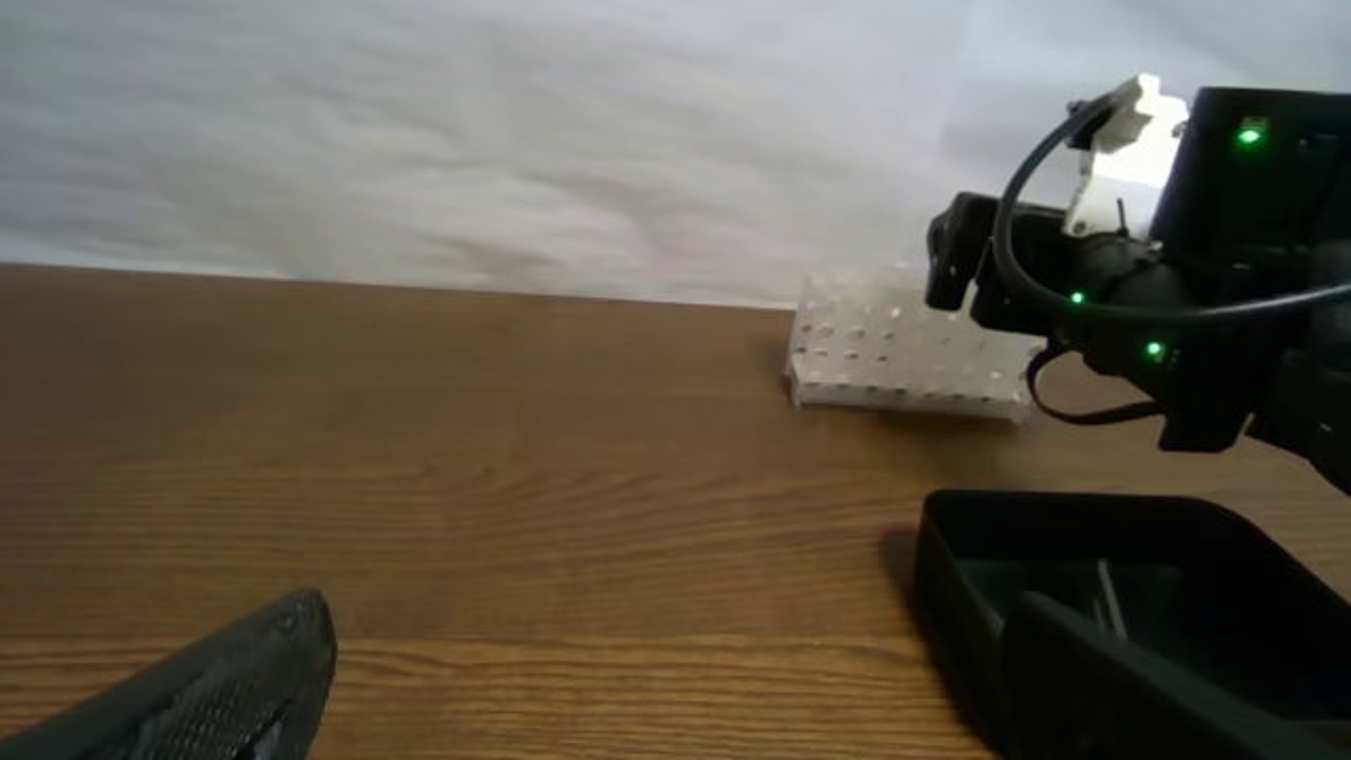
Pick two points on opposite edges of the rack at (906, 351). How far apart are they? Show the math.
Actual size ≈ 10.5 cm
Opposite edges: (908, 409), (918, 266)
Size in pixels = √((918 − 908)² + (409 − 266)²) = 143 px
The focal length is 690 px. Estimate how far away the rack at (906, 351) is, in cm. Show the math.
Distance from the camera = focal length × actual size / size in pixels = 690 × 10.5 / 143 = 50.7 cm
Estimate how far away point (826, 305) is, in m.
0.473
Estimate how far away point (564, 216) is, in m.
0.598
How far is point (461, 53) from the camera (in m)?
0.528
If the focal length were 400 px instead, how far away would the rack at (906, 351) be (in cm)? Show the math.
Distance from the camera = focal length × actual size / size in pixels = 400 × 10.5 / 143 = 29.4 cm
